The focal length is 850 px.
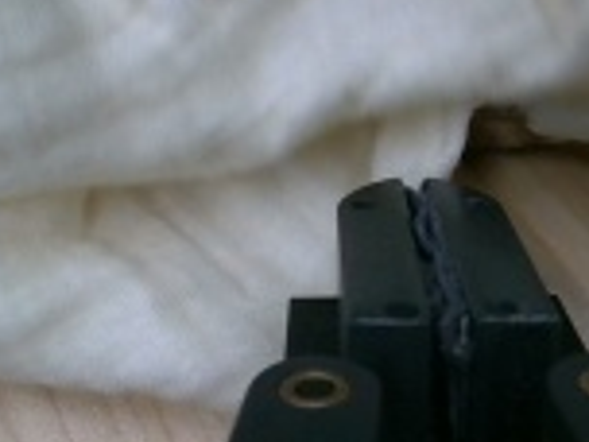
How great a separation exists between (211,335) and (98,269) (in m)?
0.022

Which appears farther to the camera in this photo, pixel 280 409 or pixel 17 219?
pixel 17 219

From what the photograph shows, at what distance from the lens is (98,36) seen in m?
0.103

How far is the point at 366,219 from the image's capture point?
8.8cm

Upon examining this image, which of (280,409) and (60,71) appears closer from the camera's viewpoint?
(280,409)

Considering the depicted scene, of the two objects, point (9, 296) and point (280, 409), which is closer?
point (280, 409)

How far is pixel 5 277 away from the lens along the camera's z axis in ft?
0.374

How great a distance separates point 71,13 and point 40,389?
0.168ft

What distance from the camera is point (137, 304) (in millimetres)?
110

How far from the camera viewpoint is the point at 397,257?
8.0cm

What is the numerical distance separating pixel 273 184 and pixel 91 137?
24 mm

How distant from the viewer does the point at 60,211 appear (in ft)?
0.377

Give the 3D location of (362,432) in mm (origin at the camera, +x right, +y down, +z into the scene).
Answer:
(5, 15, 61)

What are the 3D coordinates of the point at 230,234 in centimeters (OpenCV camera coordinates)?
(-0.7, 0.2, 10.1)

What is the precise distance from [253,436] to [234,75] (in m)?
0.052

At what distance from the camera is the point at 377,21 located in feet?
0.315

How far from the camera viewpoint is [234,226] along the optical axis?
0.332 ft

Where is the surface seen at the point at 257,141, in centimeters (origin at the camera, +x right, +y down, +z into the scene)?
(-0.4, -1.0, 10.2)

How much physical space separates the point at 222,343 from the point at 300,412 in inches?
1.41

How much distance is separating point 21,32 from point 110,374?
45 millimetres

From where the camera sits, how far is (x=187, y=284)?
0.326ft
